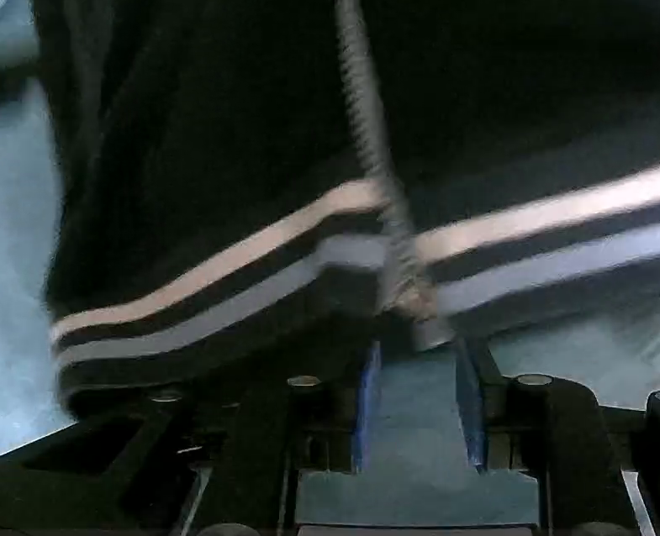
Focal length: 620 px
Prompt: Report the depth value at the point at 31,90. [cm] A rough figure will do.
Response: Approx. 32 centimetres

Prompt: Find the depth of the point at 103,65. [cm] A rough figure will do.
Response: Approx. 24 centimetres

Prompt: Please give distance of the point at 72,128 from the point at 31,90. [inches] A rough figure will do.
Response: Approx. 3 inches

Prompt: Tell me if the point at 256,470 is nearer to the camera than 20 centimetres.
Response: Yes

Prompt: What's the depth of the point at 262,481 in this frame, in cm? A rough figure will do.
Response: Approx. 7 centimetres

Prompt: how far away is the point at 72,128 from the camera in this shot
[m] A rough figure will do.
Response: Approx. 0.26 metres

